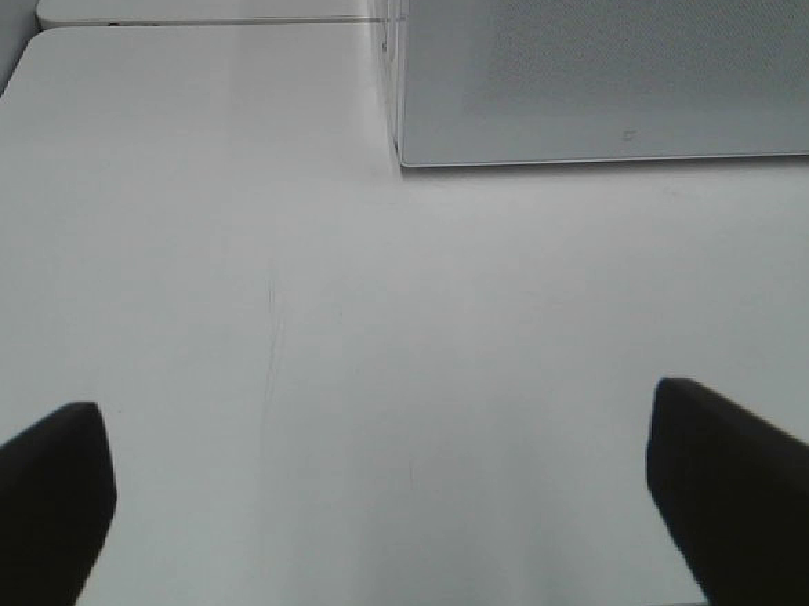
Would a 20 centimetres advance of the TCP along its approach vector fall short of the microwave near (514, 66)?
yes
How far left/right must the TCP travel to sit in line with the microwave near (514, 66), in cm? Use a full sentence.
The left/right gap between the gripper fingers and the microwave near (514, 66) measures 9.3 centimetres right.
